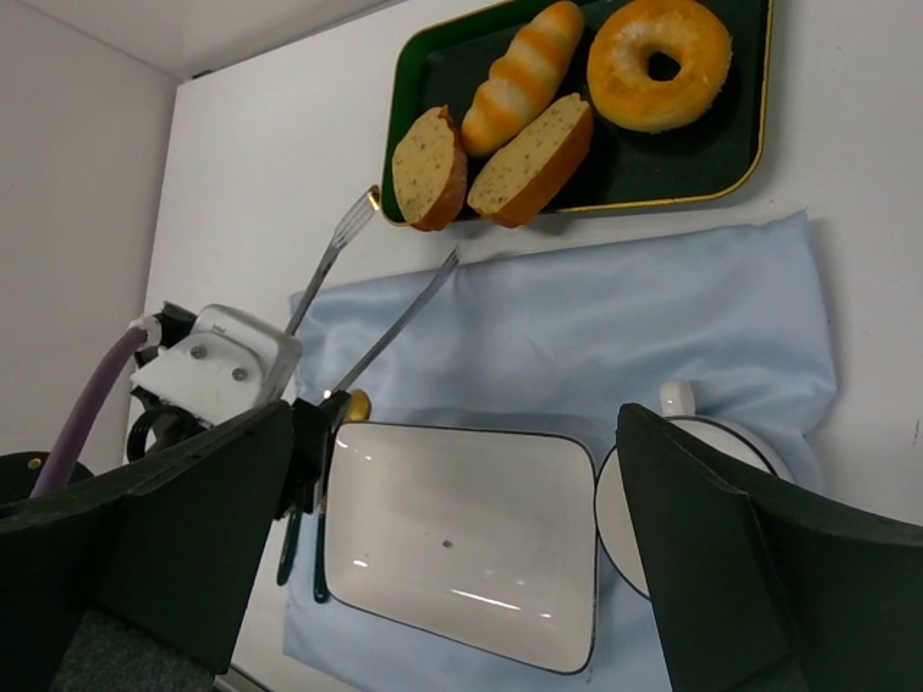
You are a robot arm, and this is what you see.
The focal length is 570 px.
### For a two-finger grasp, how wide is the white plate located at (463, 529)?
Close to 152mm.

### How long do you think the bread located at (534, 166) is?
About 102mm.

### Please determine how far apart the bread located at (534, 166) and the dark green tray located at (700, 162) are.
roughly 108mm

### Compute the depth of the bread located at (534, 166) in camera coordinates.
386mm or so.

### What's the distance between the doughnut located at (681, 29) and the white plate located at (463, 529)?
Straight line: 377mm.

